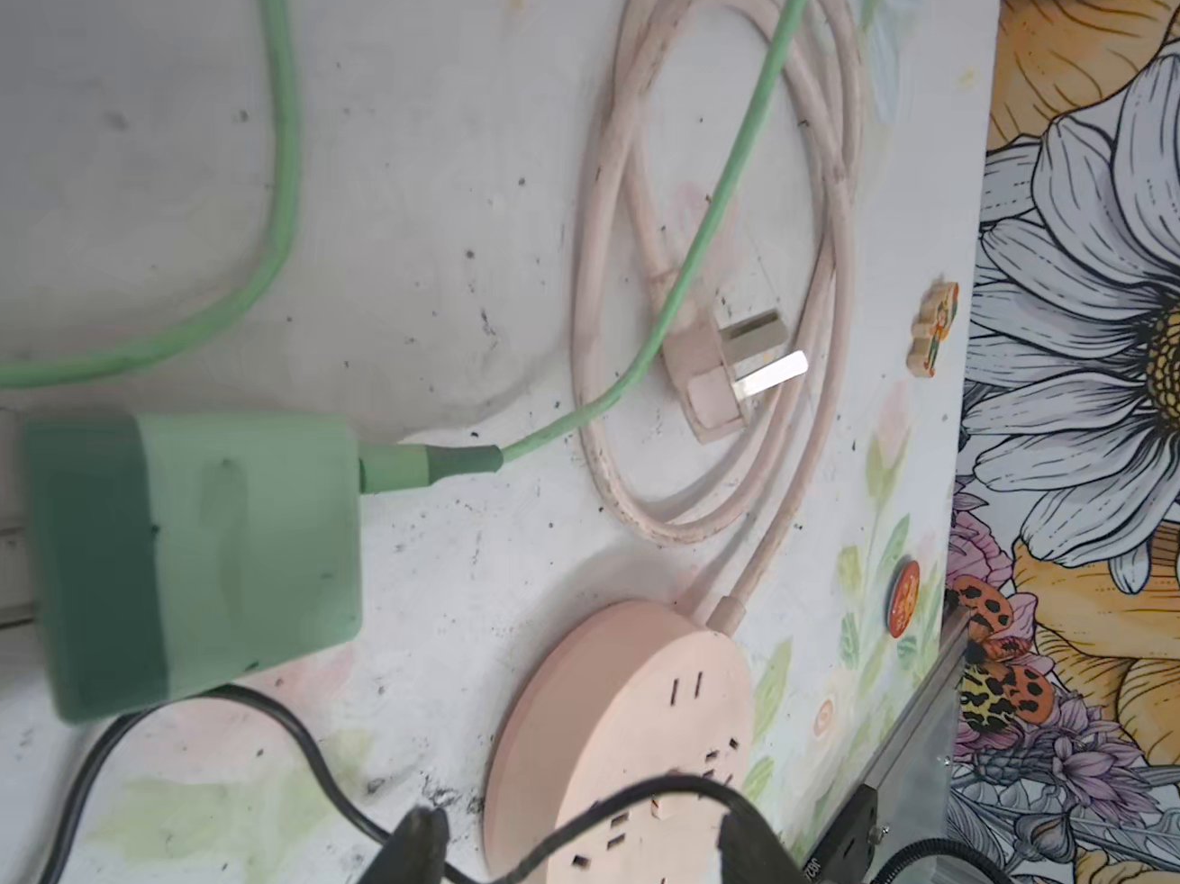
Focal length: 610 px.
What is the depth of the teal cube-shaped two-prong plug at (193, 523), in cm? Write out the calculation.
Physical span ≈ 4.0 cm
Edge pixels: (187, 415), (204, 688)
Span in the image = √((204 − 187)² + (688 − 415)²) = 274 px
Depth = focal length × physical span / span in the image = 610 × 4.0 / 274 = 8.9 cm
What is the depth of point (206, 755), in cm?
12.2
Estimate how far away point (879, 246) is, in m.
0.29
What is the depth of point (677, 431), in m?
0.21
